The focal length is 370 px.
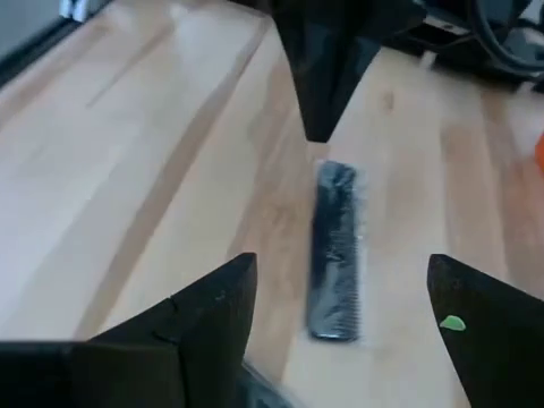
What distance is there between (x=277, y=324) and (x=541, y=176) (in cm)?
26.1

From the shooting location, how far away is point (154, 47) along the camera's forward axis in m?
0.32

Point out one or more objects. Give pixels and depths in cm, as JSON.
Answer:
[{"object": "wrapped comb", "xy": [332, 252], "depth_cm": 22.3}]

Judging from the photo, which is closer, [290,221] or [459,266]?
[459,266]

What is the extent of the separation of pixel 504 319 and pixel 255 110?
0.825 ft

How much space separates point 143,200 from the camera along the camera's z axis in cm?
22.9

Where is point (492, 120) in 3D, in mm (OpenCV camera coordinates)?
(208, -79, 328)

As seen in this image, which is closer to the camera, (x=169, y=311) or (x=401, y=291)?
(x=169, y=311)

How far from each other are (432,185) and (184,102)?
0.649 feet

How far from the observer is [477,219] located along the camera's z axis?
254mm

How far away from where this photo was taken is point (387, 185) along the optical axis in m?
0.26

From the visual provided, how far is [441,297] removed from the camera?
92mm

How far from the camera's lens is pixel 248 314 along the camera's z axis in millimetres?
98

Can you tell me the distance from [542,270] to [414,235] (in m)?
0.09

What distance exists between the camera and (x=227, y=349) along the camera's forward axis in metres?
0.08

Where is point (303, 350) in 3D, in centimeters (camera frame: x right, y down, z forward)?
(1.6, 7.5, 18.6)

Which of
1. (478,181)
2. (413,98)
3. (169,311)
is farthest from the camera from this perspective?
(413,98)

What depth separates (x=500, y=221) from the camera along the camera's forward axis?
0.26 m
